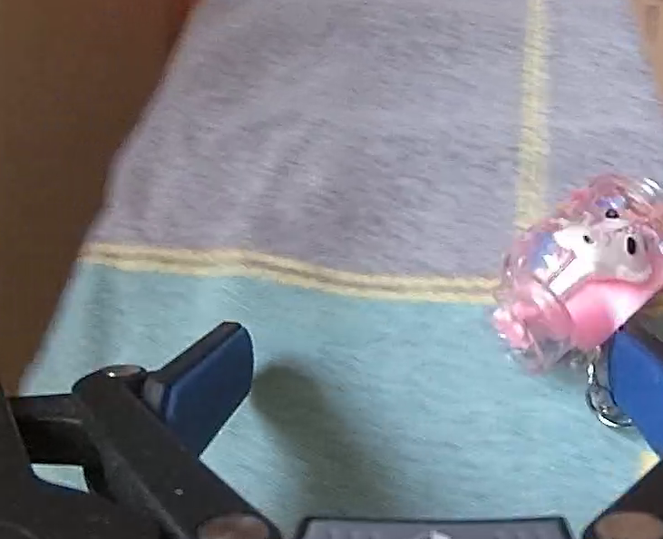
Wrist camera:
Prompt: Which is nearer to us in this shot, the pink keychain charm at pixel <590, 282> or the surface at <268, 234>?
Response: the pink keychain charm at pixel <590, 282>

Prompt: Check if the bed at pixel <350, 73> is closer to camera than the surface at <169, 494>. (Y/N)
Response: N

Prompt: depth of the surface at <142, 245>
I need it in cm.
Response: approximately 19.5 cm

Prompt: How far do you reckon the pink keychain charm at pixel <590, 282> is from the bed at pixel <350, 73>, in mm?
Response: approximately 129 mm

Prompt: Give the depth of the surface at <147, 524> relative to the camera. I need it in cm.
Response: approximately 6.7 cm

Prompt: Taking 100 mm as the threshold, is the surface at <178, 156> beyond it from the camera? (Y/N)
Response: Y

